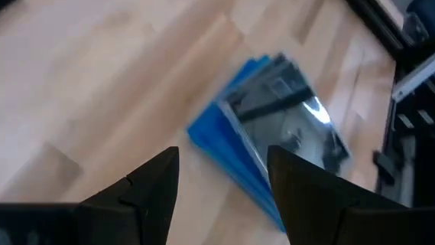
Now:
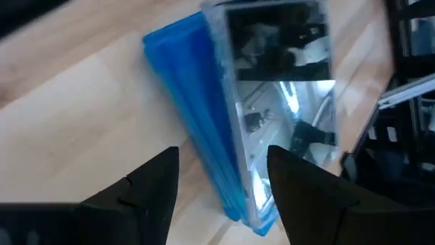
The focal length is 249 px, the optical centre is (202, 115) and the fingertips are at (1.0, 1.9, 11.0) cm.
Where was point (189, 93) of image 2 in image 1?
[224, 154]
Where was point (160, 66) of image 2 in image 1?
[202, 142]
